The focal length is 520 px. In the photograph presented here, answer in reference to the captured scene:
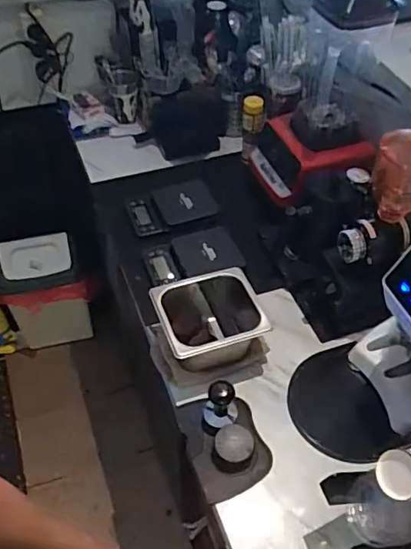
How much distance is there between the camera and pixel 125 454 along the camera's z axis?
1568 millimetres

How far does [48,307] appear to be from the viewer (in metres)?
1.634

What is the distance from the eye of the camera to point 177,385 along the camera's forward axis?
0.890m

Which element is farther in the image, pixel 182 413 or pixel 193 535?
pixel 193 535

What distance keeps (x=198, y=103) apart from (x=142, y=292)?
0.503 m

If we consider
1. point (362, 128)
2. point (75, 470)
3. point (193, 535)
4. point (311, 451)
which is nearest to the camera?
point (311, 451)

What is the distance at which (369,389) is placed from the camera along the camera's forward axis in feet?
2.869

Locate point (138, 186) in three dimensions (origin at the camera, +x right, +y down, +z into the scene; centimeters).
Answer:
(-15.7, -20.2, 124.2)

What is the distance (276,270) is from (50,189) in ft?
2.475

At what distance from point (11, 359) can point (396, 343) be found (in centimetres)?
134.7

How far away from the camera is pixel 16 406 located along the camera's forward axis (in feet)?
5.515

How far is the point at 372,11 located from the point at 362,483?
721mm

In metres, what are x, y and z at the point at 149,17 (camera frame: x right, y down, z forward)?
(-0.134, -0.617, 1.319)

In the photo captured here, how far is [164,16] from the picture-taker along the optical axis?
1321mm

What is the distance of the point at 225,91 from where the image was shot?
4.319 ft

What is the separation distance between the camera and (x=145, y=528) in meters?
1.438

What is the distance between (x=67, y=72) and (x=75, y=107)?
8.2 cm

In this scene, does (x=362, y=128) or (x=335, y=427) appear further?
(x=362, y=128)

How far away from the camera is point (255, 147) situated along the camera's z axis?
3.943 feet

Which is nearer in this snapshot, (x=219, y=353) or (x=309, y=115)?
(x=219, y=353)

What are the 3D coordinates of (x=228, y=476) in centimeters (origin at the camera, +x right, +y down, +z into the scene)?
(3.7, 31.7, 79.4)

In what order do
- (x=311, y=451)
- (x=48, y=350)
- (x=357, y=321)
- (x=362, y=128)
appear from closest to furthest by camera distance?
(x=311, y=451) < (x=357, y=321) < (x=362, y=128) < (x=48, y=350)

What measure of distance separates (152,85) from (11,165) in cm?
44.9
